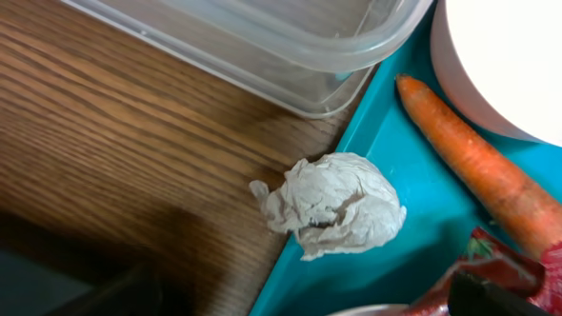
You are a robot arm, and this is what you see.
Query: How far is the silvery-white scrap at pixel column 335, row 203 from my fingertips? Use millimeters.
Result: Approximately 35 mm.
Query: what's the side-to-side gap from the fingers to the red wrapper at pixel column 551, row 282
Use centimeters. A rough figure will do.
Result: Looks like 9 cm to the right.
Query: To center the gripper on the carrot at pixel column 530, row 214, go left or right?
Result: Right, no doubt.
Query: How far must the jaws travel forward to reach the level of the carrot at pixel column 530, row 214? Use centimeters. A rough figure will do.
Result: Approx. 5 cm.
